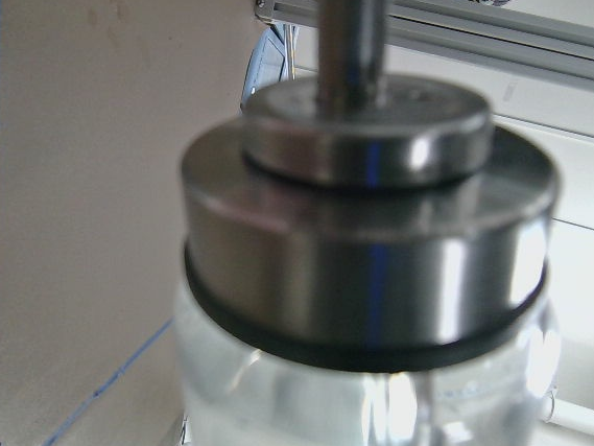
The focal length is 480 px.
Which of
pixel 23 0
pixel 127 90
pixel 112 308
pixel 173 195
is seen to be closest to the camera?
pixel 23 0

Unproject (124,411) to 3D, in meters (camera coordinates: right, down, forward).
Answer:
(-0.191, 0.208, 0.538)

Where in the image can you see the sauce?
[303, 404]

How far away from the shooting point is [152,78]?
0.393 meters

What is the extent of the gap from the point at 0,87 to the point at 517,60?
48.7 cm

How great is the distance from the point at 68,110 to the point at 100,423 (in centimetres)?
33.2

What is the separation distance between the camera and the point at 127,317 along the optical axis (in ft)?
1.560

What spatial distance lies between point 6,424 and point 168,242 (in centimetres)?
23.3

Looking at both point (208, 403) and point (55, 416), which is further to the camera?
point (55, 416)

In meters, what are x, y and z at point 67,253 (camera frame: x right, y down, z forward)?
(-0.165, 0.022, 0.346)

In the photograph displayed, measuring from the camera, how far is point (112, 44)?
1.071 feet

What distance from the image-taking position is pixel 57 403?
39.2 cm

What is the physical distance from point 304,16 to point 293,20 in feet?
0.043

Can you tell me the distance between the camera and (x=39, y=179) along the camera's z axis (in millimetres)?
294

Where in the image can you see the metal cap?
[365, 227]

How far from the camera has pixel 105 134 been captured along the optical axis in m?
0.350

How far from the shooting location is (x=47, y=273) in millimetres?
329

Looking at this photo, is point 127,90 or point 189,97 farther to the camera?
point 189,97

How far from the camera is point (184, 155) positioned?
416mm
